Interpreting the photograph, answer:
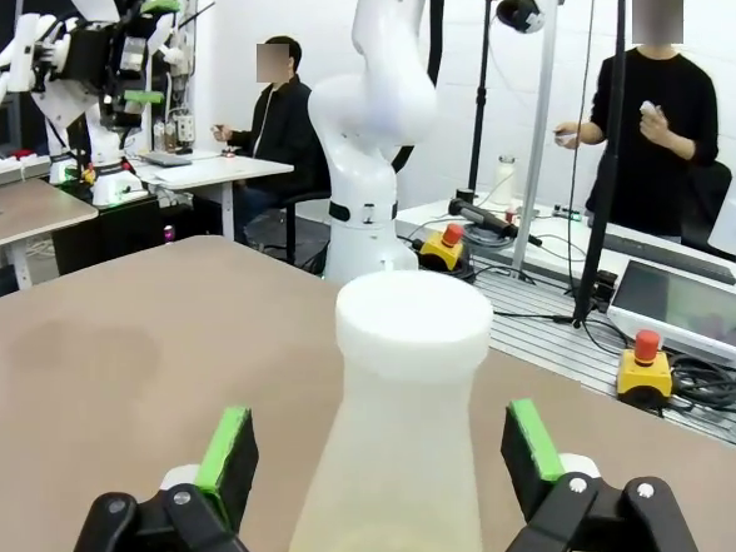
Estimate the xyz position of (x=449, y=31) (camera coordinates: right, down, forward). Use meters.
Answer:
(0.504, -1.531, 2.523)

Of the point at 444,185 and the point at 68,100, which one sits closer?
the point at 68,100

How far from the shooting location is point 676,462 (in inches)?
10.97

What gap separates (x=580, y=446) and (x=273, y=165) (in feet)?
6.165

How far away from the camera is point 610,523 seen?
8.3 centimetres

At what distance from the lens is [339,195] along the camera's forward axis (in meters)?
0.730

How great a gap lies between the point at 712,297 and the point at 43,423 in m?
1.144

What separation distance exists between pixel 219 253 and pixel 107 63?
0.349 meters

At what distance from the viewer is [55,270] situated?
2.635 meters

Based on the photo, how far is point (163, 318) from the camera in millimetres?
466

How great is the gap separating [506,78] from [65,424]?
8.871 ft

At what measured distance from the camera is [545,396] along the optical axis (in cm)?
36.9

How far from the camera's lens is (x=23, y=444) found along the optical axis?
0.263 m

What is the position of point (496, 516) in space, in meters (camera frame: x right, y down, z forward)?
(0.080, 0.151, 0.249)

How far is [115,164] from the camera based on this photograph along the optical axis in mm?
1436

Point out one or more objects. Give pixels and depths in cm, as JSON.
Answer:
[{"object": "flask", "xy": [404, 449], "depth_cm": 13.8}]

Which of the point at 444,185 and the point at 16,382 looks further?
the point at 444,185

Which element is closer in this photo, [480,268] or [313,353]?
[313,353]
